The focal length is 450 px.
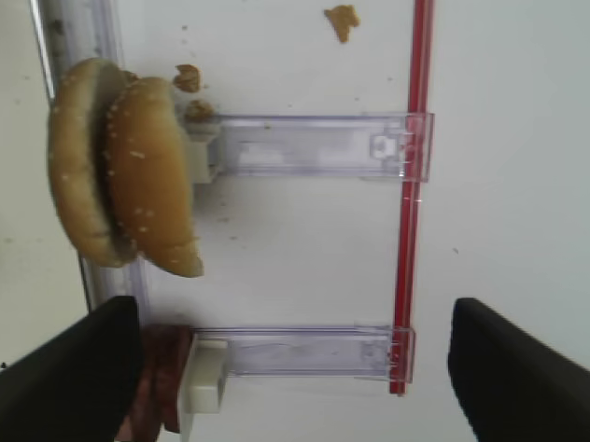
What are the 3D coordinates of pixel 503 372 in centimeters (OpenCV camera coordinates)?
(4.2, 3.0, 9.3)

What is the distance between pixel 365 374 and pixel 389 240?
96 mm

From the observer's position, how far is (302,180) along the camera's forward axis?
260 millimetres

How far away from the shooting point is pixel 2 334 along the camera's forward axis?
291mm

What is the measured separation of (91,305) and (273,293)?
0.11 meters

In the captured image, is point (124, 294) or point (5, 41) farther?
point (124, 294)

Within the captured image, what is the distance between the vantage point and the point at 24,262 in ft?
0.90

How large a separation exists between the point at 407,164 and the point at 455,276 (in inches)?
3.10

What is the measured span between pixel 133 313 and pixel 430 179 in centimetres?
19.3

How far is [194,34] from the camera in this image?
23.3cm

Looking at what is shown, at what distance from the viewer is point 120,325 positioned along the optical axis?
4.21 inches

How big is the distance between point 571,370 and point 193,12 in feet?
0.73

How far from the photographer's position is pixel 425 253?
27.7cm

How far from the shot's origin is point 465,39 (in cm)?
23.5

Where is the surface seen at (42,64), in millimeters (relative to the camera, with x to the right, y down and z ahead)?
(-130, -81, 236)

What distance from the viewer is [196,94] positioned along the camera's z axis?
9.56 inches

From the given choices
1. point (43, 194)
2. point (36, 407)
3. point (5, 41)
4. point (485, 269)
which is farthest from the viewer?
point (485, 269)

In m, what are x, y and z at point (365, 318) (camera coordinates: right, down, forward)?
(0.045, 0.062, 0.292)

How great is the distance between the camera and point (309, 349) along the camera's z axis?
0.980 feet

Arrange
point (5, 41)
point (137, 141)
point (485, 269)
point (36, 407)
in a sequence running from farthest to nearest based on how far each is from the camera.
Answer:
point (485, 269)
point (5, 41)
point (137, 141)
point (36, 407)

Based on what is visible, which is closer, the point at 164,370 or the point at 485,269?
the point at 164,370

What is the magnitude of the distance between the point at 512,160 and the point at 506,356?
194 millimetres

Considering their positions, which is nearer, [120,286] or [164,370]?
[164,370]
